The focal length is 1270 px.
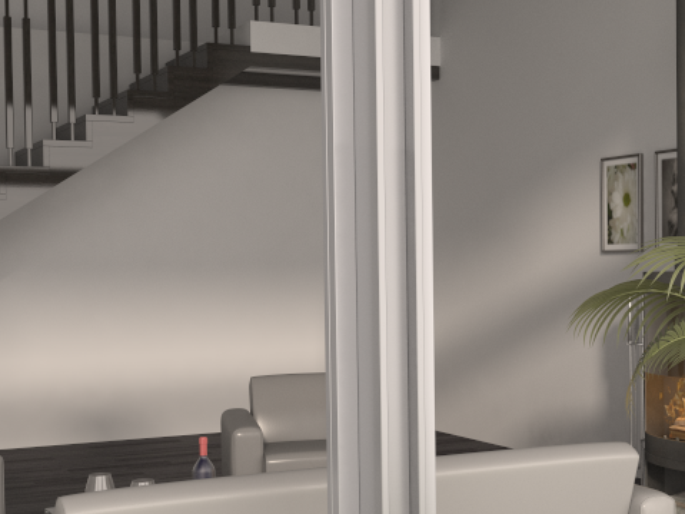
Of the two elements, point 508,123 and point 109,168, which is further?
point 109,168

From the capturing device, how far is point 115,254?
9653 millimetres

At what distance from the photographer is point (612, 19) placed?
7609 millimetres

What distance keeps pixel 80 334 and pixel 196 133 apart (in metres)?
1.75

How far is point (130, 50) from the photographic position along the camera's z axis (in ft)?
31.9

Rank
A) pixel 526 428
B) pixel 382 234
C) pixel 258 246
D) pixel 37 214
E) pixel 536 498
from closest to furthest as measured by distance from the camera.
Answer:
pixel 382 234 < pixel 536 498 < pixel 526 428 < pixel 37 214 < pixel 258 246

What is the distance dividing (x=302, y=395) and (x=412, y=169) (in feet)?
12.3

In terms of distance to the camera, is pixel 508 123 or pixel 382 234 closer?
pixel 382 234

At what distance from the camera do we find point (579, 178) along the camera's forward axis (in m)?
7.94

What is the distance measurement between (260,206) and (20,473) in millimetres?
2944

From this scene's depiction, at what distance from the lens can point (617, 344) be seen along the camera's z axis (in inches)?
298

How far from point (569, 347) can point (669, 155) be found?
1.56m

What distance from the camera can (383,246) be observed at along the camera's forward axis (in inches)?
119

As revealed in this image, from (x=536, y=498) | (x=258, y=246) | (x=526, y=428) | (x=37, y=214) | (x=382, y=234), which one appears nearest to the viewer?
(x=382, y=234)

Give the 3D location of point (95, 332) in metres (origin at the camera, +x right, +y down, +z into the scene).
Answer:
(-1.81, 0.56, 9.59)

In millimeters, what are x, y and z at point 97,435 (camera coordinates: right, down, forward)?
(-1801, 1329, 9586)

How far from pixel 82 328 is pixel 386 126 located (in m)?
6.83

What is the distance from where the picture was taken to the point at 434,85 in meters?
9.73

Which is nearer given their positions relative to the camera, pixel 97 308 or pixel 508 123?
pixel 508 123

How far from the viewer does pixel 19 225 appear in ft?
30.8

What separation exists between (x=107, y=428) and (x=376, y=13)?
7.09m

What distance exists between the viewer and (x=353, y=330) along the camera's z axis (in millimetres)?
3122

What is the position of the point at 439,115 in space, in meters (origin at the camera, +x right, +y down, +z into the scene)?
(0.74, -1.07, 9.65)
